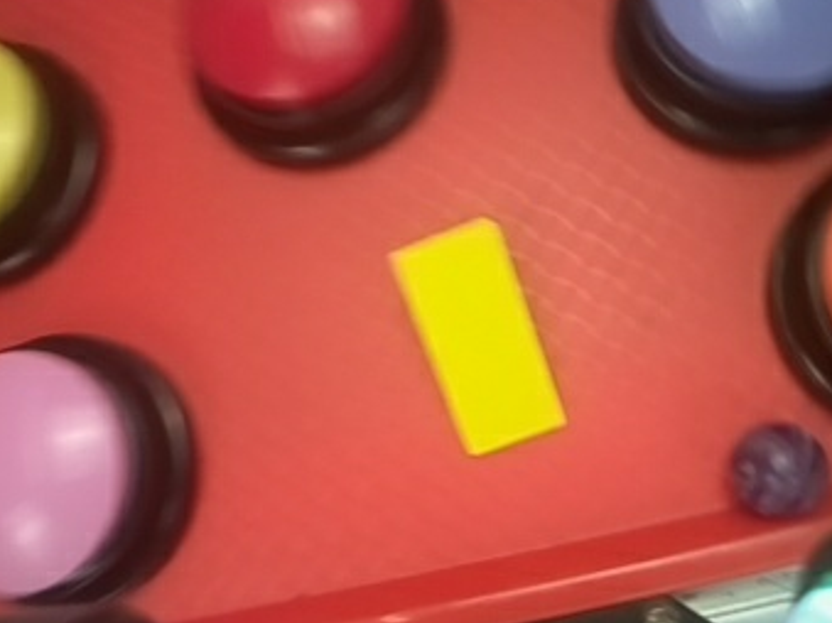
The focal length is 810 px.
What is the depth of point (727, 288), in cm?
24.6
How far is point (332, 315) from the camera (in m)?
0.255
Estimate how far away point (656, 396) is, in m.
0.243
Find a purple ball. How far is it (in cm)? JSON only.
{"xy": [779, 467], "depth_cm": 21.4}
